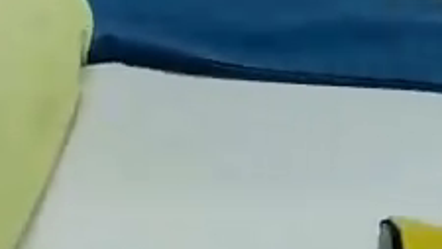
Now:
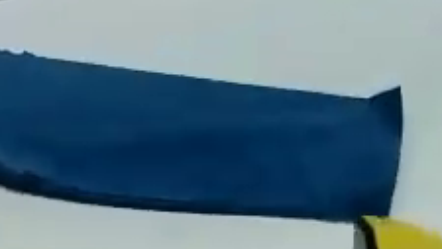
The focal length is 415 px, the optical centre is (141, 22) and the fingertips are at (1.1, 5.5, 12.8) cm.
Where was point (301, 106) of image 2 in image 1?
[438, 9]
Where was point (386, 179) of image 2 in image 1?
out of view
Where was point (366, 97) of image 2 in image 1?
out of view
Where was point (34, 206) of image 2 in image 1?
[193, 87]
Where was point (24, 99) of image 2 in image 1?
out of view
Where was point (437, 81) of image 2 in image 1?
out of view
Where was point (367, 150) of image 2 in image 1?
out of view
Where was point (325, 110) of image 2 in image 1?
out of view
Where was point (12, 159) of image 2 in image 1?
[172, 46]
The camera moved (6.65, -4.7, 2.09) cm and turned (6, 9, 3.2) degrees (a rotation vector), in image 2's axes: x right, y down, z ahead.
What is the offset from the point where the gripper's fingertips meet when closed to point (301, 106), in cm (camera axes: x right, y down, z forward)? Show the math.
In image 1: (438, 9)
Lens distortion: too large to triangulate
Depth by eye ≈ 24.1 cm
Right of the camera ≈ 10.0 cm
Down from the camera ≈ 5.3 cm
From the fingertips = (right, down, depth) − fingertips = (10.0, 5.3, 24.1) − (1.1, 5.5, 12.8) = (8.9, -0.2, 11.3) cm
Would the fingertips close on that exact spot? no
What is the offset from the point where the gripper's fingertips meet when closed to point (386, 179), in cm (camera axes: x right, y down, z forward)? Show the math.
In image 1: out of view, so can't triangulate
Depth by eye ≈ 17.5 cm
Right of the camera ≈ 12.5 cm
Down from the camera ≈ 8.1 cm
From the fingertips = (right, down, depth) − fingertips = (12.5, 8.1, 17.5) − (1.1, 5.5, 12.8) = (11.4, 2.6, 4.7) cm
Would the fingertips close on that exact spot? no
